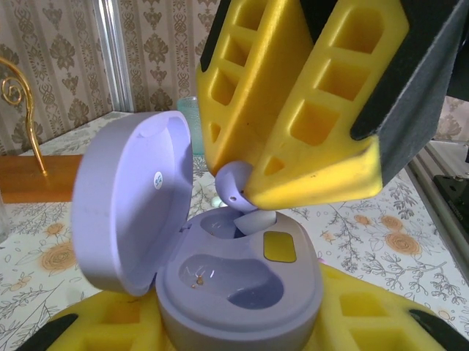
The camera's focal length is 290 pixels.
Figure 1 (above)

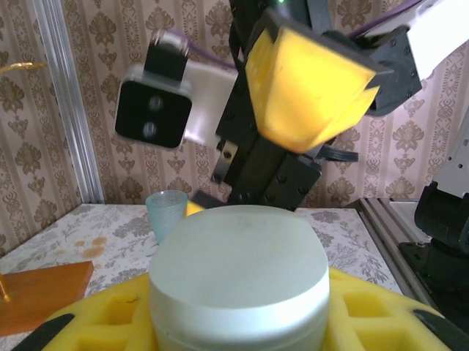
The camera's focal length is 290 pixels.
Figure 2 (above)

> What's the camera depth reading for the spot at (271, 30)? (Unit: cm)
10.1cm.
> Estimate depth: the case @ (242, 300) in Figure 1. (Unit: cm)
6.6cm.
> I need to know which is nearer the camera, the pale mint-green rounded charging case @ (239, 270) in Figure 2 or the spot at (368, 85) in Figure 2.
The pale mint-green rounded charging case @ (239, 270) in Figure 2.
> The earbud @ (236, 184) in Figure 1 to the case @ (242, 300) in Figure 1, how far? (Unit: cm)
3.3cm.
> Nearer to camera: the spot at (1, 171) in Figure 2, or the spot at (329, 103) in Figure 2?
The spot at (329, 103) in Figure 2.
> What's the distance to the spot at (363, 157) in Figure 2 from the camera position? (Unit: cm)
68.4cm.
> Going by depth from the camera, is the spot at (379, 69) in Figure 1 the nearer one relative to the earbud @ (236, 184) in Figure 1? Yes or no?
Yes.
